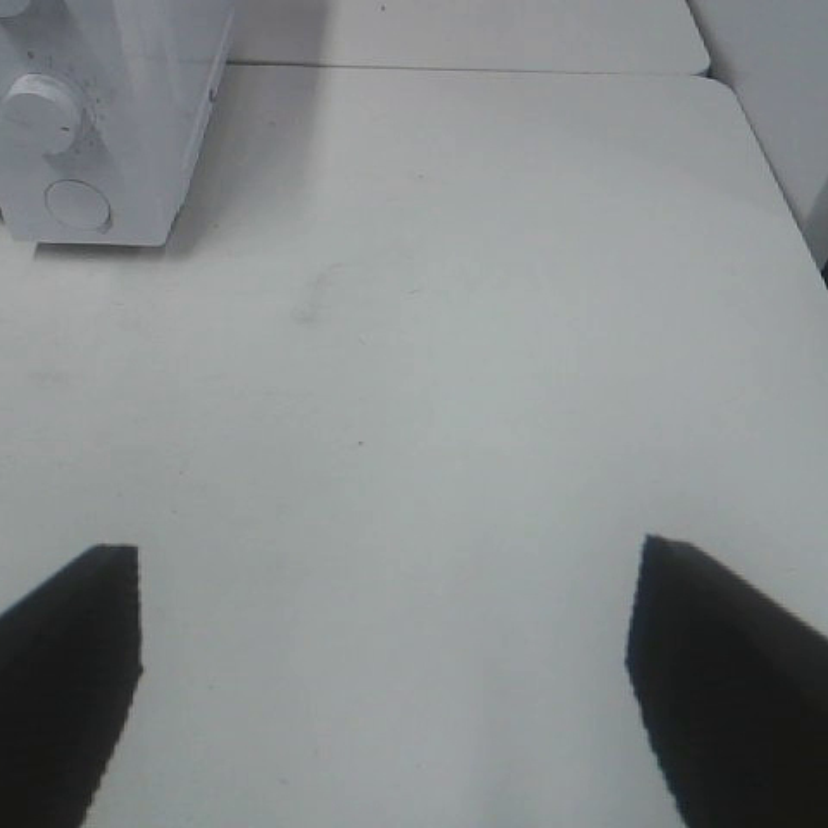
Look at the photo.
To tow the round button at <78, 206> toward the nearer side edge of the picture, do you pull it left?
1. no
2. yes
2
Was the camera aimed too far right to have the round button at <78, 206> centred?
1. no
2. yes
2
